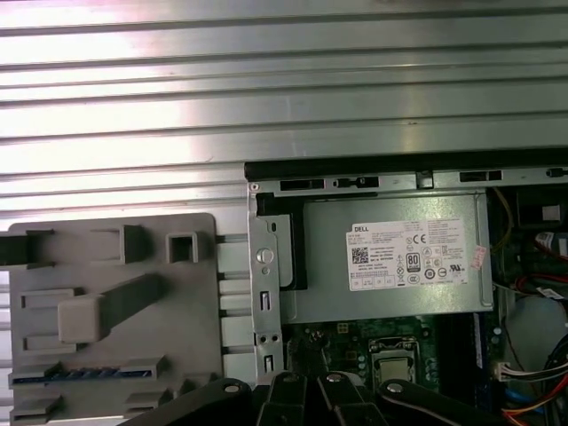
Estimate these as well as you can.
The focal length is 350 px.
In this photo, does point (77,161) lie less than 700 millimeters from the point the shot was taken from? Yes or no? yes
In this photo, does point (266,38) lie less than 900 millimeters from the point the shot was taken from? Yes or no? yes
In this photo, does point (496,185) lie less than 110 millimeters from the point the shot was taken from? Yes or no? no
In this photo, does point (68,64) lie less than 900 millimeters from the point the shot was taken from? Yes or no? yes
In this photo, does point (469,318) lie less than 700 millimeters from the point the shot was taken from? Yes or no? yes
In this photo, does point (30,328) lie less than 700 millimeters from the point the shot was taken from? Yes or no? yes
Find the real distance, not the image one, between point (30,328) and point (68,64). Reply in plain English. Best guess: 288 millimeters.
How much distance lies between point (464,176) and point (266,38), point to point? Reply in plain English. It comes to 274 millimeters.
